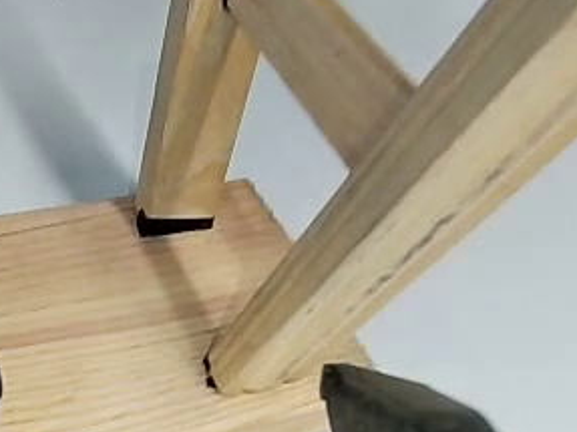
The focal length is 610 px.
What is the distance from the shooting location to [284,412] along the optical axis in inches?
8.69

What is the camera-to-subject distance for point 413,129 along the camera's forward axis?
0.469 ft

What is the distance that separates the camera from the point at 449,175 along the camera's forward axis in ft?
0.462

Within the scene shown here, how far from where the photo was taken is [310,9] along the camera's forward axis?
0.191m

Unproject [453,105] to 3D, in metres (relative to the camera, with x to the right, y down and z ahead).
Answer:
(0.031, -0.020, 0.134)

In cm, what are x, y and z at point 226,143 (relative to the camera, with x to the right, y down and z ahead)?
(-2.7, -3.0, 26.6)

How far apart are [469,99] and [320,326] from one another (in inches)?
3.18

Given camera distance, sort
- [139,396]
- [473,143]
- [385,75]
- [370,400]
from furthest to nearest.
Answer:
[139,396] > [385,75] > [473,143] > [370,400]

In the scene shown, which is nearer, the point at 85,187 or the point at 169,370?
the point at 169,370

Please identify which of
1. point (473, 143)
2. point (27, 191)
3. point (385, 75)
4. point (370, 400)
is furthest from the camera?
point (27, 191)

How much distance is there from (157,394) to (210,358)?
0.080 feet

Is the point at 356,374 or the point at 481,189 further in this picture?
the point at 481,189

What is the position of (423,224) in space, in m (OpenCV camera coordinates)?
(0.031, 0.003, 0.153)

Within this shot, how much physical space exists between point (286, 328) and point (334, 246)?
0.036 metres

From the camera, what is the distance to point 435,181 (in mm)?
142

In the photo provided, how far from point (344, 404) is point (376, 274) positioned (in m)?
0.078

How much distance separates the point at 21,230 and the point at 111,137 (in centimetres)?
11.4

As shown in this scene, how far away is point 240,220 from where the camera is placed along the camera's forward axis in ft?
0.964

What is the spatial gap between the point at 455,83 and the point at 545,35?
0.018 metres

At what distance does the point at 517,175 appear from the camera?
144 mm

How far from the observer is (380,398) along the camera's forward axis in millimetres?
82

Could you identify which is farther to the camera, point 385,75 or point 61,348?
point 61,348

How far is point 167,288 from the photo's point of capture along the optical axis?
251mm
